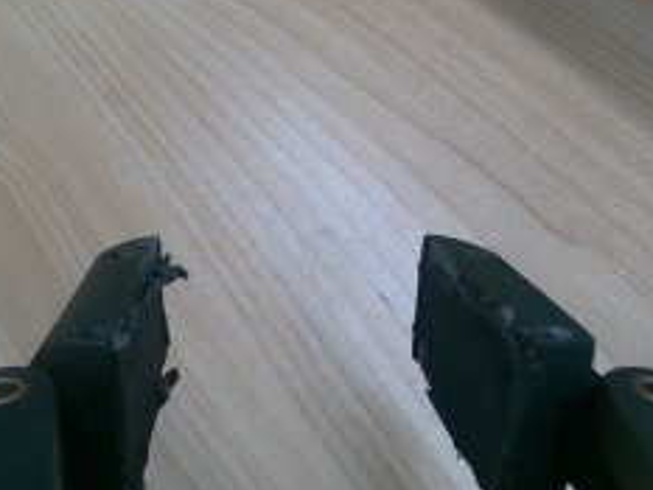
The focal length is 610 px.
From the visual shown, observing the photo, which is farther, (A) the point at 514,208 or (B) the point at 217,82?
(B) the point at 217,82

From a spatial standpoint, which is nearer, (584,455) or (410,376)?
(584,455)

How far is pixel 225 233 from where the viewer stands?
6.96 inches

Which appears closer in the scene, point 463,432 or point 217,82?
point 463,432

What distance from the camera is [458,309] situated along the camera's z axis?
0.289 feet

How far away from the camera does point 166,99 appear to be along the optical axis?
0.200m

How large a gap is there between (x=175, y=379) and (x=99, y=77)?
0.373ft

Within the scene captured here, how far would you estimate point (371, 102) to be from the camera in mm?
192

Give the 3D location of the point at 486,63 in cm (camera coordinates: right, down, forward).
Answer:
(4.8, -5.6, 19.4)

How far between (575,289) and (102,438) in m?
0.129

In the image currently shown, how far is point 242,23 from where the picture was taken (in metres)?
0.210

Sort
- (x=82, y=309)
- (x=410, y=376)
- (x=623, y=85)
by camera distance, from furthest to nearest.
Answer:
(x=623, y=85) > (x=410, y=376) > (x=82, y=309)

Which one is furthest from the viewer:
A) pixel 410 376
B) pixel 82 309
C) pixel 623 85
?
pixel 623 85

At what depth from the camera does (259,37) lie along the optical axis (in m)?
0.207

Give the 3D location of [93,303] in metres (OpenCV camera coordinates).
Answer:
(-0.030, 0.007, 0.074)

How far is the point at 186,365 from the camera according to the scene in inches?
6.34

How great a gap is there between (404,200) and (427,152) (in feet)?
0.056

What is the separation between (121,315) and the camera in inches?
2.83

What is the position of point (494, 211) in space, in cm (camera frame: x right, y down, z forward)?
(4.5, -0.9, 17.3)

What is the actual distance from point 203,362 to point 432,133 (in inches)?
3.70

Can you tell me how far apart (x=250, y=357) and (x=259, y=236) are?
0.035m

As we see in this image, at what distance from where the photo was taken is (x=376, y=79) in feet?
0.640

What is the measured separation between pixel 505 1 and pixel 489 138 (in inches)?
2.06
